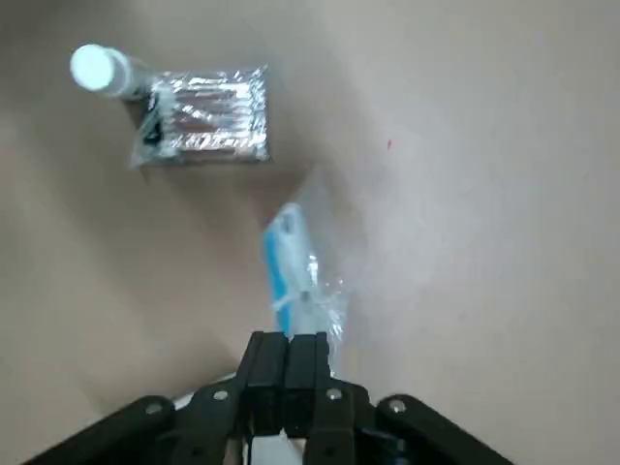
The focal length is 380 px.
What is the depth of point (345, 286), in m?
0.322
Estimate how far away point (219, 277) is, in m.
0.327
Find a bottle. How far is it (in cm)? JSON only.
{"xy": [102, 70], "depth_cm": 24.6}
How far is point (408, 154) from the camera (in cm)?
29.9
